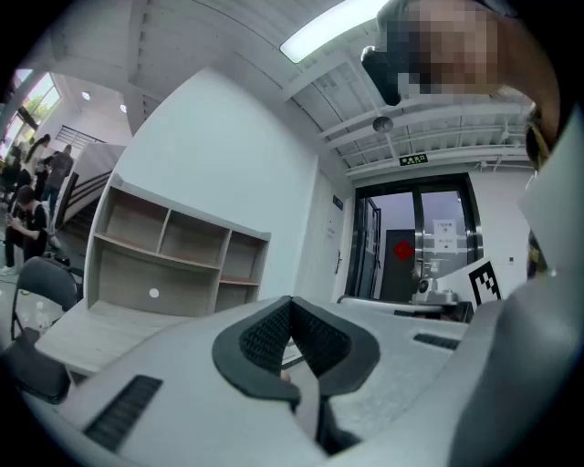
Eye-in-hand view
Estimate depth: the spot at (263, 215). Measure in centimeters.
Maybe 99.3 centimeters.
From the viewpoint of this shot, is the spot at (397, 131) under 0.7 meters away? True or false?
False
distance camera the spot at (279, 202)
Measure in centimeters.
The depth is 110.5 centimeters.
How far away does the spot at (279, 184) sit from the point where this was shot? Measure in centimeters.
The camera is 110.3 centimeters from the spot at (279, 184).
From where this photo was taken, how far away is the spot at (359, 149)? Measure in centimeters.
The depth is 177.4 centimeters.
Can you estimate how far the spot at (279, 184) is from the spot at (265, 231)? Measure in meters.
0.412 meters
